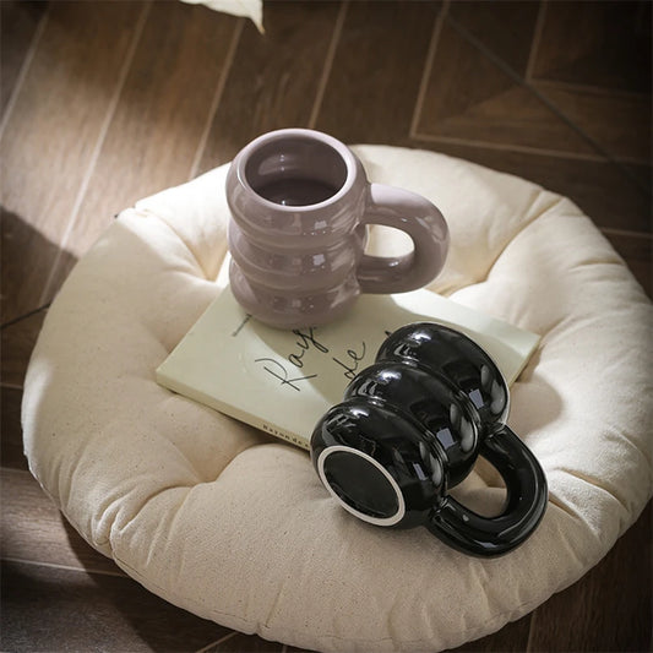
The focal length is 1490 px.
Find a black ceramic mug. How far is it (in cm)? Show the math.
Location: (429, 442)
Opposite edges: (360, 374), (522, 540)
Size in the image = sqrt((522 - 360)**2 + (540 - 374)**2) = 232 px
True size ~ 12.6 cm
Depth = focal length * true size / size in the image = 1490 * 12.6 / 232 = 80.9 cm
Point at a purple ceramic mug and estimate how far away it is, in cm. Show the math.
Location: (320, 229)
Opposite edges: (229, 205), (442, 264)
Size in the image = sqrt((442 - 229)**2 + (264 - 205)**2) = 221 px
True size ~ 12.8 cm
Depth = focal length * true size / size in the image = 1490 * 12.8 / 221 = 86.3 cm
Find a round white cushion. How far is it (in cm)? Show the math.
Location: (268, 489)
Opposite edges: (28, 450), (651, 396)
Size in the image = sqrt((651 - 28)**2 + (450 - 396)**2) = 625 px
True size ~ 37.0 cm
Depth = focal length * true size / size in the image = 1490 * 37.0 / 625 = 88.2 cm
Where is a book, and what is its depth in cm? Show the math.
Location: (314, 355)
Opposite edges: (159, 381), (534, 333)
Size in the image = sqrt((534 - 159)**2 + (381 - 333)**2) = 378 px
True size ~ 22.9 cm
Depth = focal length * true size / size in the image = 1490 * 22.9 / 378 = 90.3 cm
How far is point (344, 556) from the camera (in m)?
0.827
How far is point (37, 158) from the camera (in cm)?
119.4
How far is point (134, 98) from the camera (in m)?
1.226
